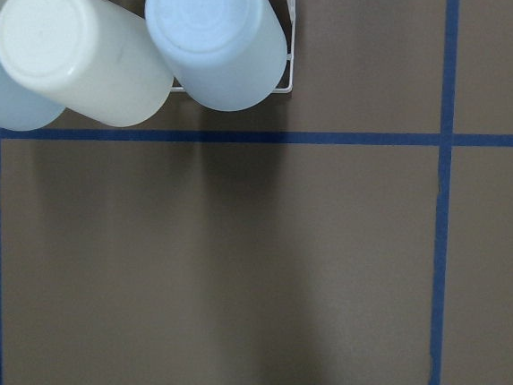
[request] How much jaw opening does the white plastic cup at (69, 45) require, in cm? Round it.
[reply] 6
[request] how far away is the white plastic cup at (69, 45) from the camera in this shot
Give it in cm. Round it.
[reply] 20
